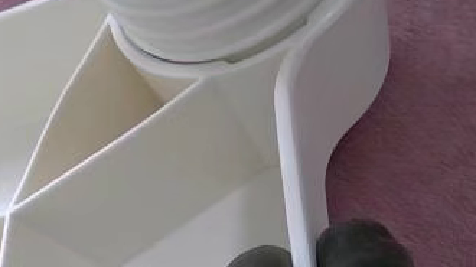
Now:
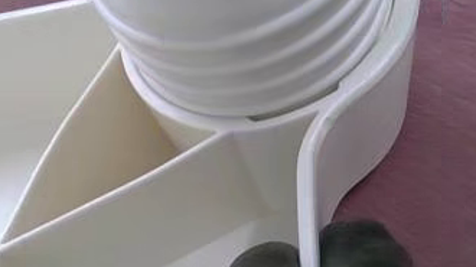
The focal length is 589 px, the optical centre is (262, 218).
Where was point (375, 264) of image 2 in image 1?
on the gripper
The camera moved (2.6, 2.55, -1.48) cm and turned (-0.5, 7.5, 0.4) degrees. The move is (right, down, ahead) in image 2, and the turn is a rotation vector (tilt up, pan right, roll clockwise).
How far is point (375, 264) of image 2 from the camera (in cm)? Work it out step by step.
Match in image 1: it moves with the camera, so can't triangulate
Depth ≈ 7.6 cm
